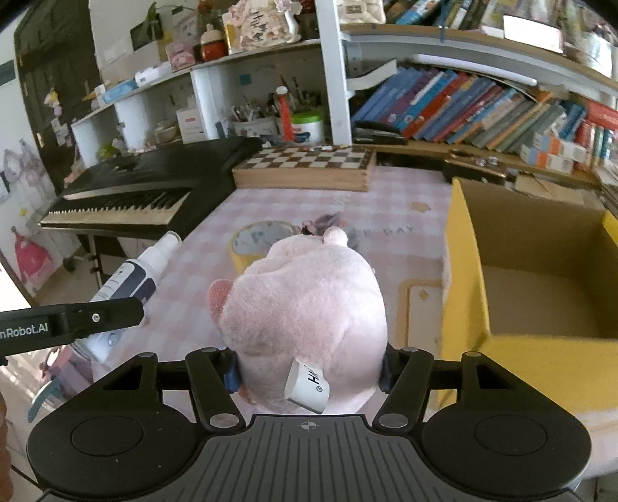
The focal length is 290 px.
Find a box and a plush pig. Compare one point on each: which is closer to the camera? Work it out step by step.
Box: at (541, 270), depth ~ 30.5 cm
Plush pig: at (305, 309), depth ~ 9.1 cm
Depths: 9.1 < 30.5
Closer: plush pig
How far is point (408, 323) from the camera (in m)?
0.294
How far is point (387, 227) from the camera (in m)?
0.432
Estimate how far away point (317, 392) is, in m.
0.081
